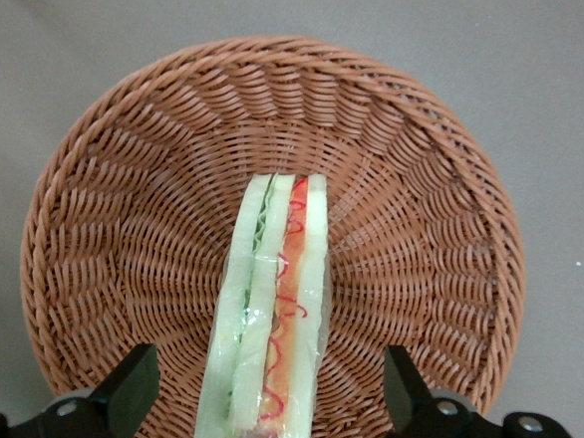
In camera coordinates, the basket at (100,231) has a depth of 255 mm.
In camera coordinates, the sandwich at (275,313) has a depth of 176 mm.
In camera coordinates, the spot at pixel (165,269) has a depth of 265 mm.
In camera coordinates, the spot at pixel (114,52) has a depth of 261 mm.
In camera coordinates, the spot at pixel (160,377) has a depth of 276 mm.
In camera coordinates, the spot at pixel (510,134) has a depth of 252 mm.
